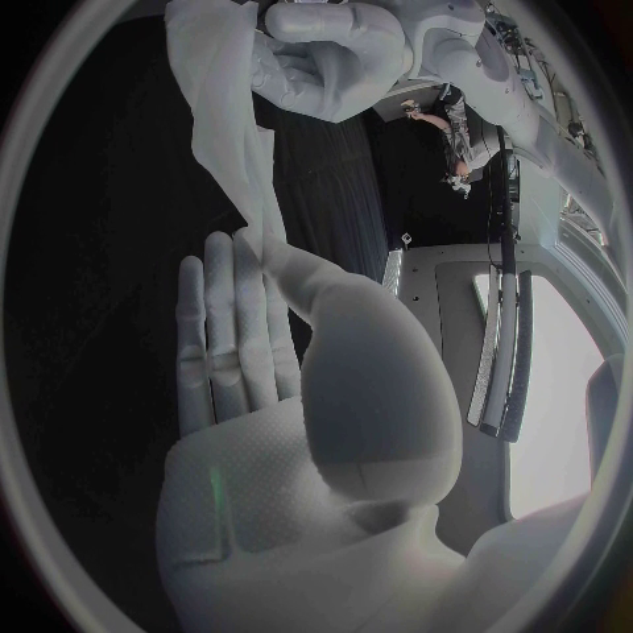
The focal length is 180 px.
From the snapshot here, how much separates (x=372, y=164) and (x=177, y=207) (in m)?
2.362

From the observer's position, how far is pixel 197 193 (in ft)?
1.328

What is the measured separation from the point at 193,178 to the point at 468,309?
2.206 m

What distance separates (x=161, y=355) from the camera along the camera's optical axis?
0.357 meters

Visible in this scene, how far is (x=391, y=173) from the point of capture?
2013 mm

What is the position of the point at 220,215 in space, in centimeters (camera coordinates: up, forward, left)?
(25.1, 47.9, 28.2)

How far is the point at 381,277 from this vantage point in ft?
7.035

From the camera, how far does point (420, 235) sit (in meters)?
2.324

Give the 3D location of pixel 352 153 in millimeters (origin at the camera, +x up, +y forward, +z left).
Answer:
(1194, 1348, -381)

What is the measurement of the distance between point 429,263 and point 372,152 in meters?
1.451

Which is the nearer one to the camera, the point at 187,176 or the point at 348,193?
the point at 187,176

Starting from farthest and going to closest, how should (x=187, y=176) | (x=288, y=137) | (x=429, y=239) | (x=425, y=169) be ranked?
(x=429, y=239) → (x=425, y=169) → (x=288, y=137) → (x=187, y=176)

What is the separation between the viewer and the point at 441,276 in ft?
6.077

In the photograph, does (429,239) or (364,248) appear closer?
(364,248)

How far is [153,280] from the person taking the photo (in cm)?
33.5

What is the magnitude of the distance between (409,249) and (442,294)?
3.504ft

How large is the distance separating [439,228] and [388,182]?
0.946m

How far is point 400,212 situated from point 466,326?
1.632 meters

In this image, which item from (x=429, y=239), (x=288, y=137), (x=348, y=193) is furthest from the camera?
(x=429, y=239)

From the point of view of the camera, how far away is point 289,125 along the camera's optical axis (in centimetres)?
68.3

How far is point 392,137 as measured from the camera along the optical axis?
5.693ft

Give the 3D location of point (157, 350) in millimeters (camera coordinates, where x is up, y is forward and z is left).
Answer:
(-70, 348, 390)
